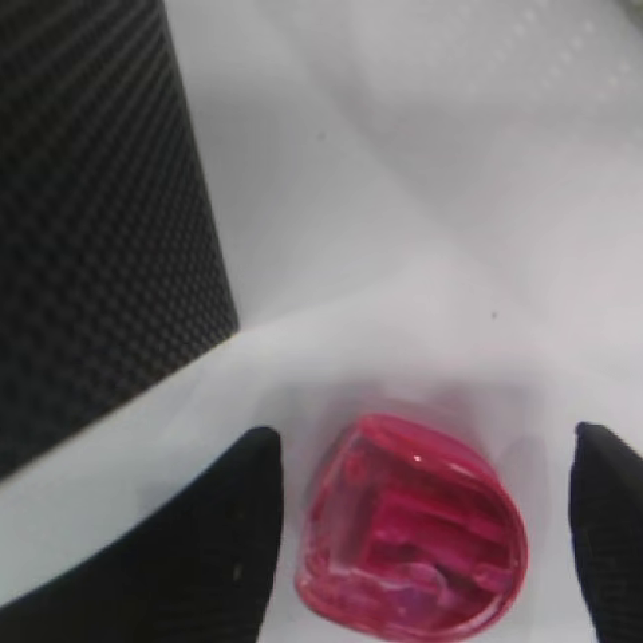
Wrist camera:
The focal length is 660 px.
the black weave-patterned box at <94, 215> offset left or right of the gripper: Left by 3.6cm
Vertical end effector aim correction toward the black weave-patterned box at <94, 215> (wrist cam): Up
